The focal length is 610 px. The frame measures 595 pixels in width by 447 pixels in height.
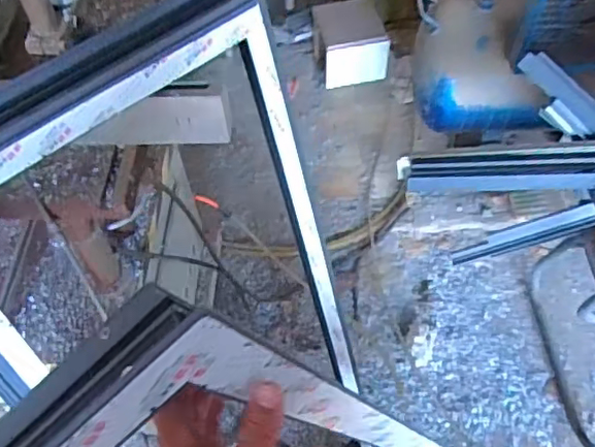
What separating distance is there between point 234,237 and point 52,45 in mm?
1271

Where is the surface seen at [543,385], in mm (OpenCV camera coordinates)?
(678, 453, 1690)

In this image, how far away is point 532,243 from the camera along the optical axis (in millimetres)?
1934

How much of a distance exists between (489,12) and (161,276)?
121.9 cm

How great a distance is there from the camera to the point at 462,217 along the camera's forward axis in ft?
6.76

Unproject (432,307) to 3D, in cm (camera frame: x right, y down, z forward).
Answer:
(40.3, 25.8, 184.2)

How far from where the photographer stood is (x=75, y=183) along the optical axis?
2.710ft

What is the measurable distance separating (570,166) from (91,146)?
970mm

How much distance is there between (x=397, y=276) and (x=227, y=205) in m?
0.65

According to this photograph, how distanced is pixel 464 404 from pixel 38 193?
1297 mm

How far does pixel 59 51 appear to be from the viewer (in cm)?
72.7

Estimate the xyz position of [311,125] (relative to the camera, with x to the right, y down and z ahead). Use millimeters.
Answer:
(49, -355, 2329)

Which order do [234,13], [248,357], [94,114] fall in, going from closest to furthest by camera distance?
[248,357], [94,114], [234,13]

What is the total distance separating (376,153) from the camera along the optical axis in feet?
7.36

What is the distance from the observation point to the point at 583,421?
1.61m

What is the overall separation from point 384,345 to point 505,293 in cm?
42.5

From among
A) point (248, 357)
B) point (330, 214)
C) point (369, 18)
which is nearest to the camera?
point (248, 357)

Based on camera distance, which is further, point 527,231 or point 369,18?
point 369,18

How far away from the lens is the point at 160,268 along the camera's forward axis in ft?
4.41

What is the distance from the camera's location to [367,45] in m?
2.39

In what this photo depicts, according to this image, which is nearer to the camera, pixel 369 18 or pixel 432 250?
pixel 432 250

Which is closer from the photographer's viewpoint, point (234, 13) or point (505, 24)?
point (234, 13)

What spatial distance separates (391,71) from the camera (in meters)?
2.48
